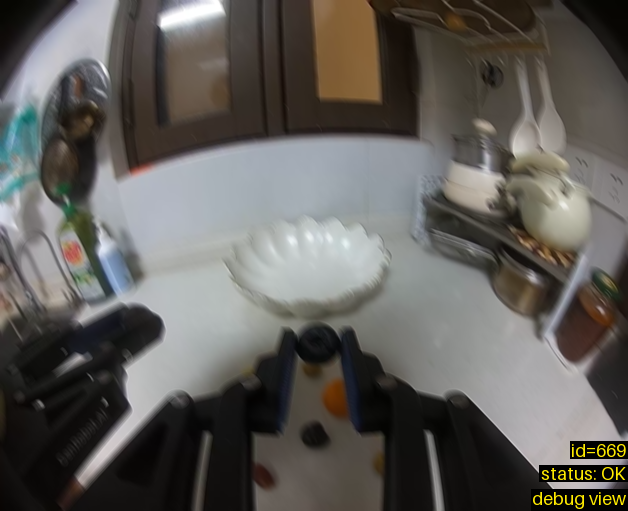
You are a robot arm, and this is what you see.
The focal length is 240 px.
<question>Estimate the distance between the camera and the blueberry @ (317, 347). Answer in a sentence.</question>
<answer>The distance between the lens and the blueberry @ (317, 347) is 4.4 inches.</answer>
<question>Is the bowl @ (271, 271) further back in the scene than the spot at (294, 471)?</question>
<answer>Yes.</answer>
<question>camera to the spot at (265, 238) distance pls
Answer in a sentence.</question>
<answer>Looking through the camera, the spot at (265, 238) is about 20.0 inches away.</answer>
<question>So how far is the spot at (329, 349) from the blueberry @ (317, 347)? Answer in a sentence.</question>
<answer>From the spot at (329, 349) to the blueberry @ (317, 347) it is 0.2 inches.</answer>
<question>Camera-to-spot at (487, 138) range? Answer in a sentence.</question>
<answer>The range from the camera to the spot at (487, 138) is 13.8 inches.</answer>
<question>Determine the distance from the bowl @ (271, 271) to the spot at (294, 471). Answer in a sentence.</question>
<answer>The actual distance between the bowl @ (271, 271) and the spot at (294, 471) is close to 14.3 inches.</answer>
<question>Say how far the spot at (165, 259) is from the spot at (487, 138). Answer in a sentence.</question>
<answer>Between the spot at (165, 259) and the spot at (487, 138), the distance is 30.6 inches.</answer>
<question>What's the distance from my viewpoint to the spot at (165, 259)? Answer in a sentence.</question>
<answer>The spot at (165, 259) appears at a camera distance of 20.1 inches.</answer>
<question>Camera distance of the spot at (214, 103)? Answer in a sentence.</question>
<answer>From the lens, the spot at (214, 103) is about 17.1 inches away.</answer>
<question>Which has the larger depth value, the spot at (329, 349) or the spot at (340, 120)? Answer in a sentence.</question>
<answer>Looking at the spot at (329, 349) and the spot at (340, 120), the one further back is the spot at (340, 120).</answer>
